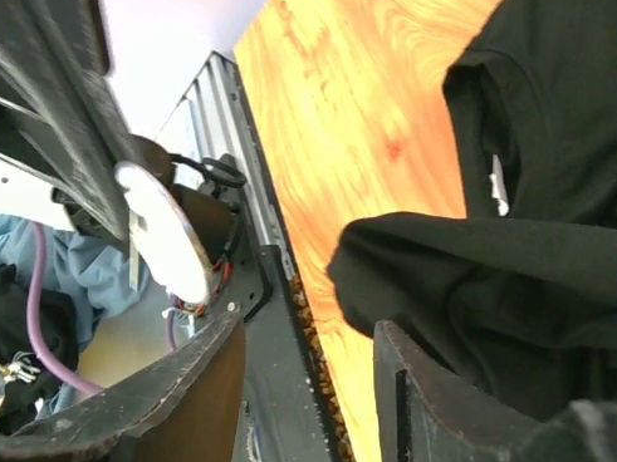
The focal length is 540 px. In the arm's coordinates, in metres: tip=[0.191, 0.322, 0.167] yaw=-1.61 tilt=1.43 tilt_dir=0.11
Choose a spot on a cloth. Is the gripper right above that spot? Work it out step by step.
Cloth: at (566, 306)
Going straight down, the gripper lands at: (557, 410)
Error right in the image ≈ 0.028 m
Error up in the image ≈ 0.031 m
Image right, in the arm's axes = (cos(yaw), sin(yaw)) = (cos(-1.61), sin(-1.61)) = (-0.039, -0.999)
Image up, in the arm's axes = (-sin(yaw), cos(yaw)) = (0.999, -0.039)
Move = error right · image right + error up · image up = 0.028 · (-0.039, -0.999) + 0.031 · (0.999, -0.039) = (0.030, -0.029) m
Target = tip + move = (0.191, 0.322) + (0.030, -0.029) = (0.221, 0.293) m
Distance to move = √(0.030² + (-0.029)²) = 0.042 m
Lined up (within 0.02 m)? 0.042 ≥ 0.02, so no
